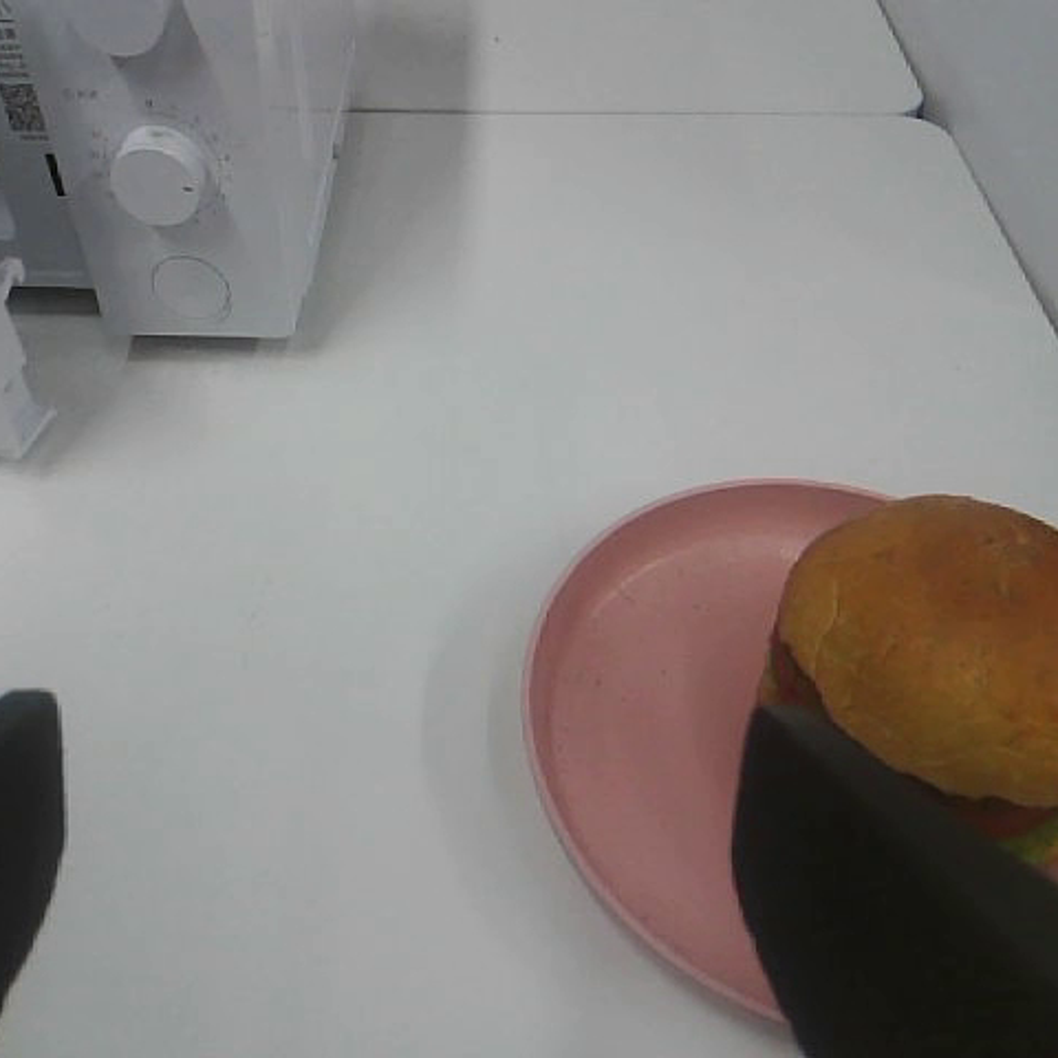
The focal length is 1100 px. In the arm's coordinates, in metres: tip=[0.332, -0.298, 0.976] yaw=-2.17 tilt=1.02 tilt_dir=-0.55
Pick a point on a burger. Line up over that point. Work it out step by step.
Burger: pixel (953, 642)
Where the gripper would land: below the image
Offset right in the image ≈ 0.132 m
Offset up in the image ≈ 0.091 m
Image right, in the arm's axes = (cos(yaw), sin(yaw)) = (cos(-2.17), sin(-2.17)) = (-0.564, -0.826)
Image up, in the arm's axes = (-sin(yaw), cos(yaw)) = (0.826, -0.564)
Move = offset right · image right + offset up · image up = 0.132 · (-0.564, -0.826) + 0.091 · (0.826, -0.564) = (0.001, -0.160) m
Goal = tip + move = (0.332, -0.298) + (0.001, -0.160) = (0.333, -0.458) m
Distance to move = √(0.001² + (-0.160)²) = 0.160 m
Lined up already (within 0.02 m)? 0.160 ≥ 0.02, so no
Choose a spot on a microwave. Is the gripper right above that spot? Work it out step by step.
Microwave: pixel (181, 157)
Where the gripper would land: below the image
Offset right in the image ≈ -0.096 m
Offset up in the image ≈ 0.329 m
Image right, in the arm's axes = (cos(yaw), sin(yaw)) = (cos(-2.17), sin(-2.17)) = (-0.564, -0.826)
Image up, in the arm's axes = (-sin(yaw), cos(yaw)) = (0.826, -0.564)
Move = offset right · image right + offset up · image up = -0.096 · (-0.564, -0.826) + 0.329 · (0.826, -0.564) = (0.326, -0.106) m
Goal = tip + move = (0.332, -0.298) + (0.326, -0.106) = (0.658, -0.404) m
Distance to move = √(0.326² + (-0.106)²) = 0.343 m
Lined up (within 0.02 m)? 0.343 ≥ 0.02, so no
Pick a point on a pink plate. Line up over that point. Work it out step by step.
Pink plate: pixel (651, 660)
Where the gripper would land: below the image
Offset right in the image ≈ 0.076 m
Offset up in the image ≈ 0.145 m
Image right, in the arm's axes = (cos(yaw), sin(yaw)) = (cos(-2.17), sin(-2.17)) = (-0.564, -0.826)
Image up, in the arm's axes = (-sin(yaw), cos(yaw)) = (0.826, -0.564)
Move = offset right · image right + offset up · image up = 0.076 · (-0.564, -0.826) + 0.145 · (0.826, -0.564) = (0.077, -0.145) m
Goal = tip + move = (0.332, -0.298) + (0.077, -0.145) = (0.409, -0.443) m
Distance to move = √(0.077² + (-0.145)²) = 0.164 m
Lined up already (within 0.02 m)? 0.164 ≥ 0.02, so no
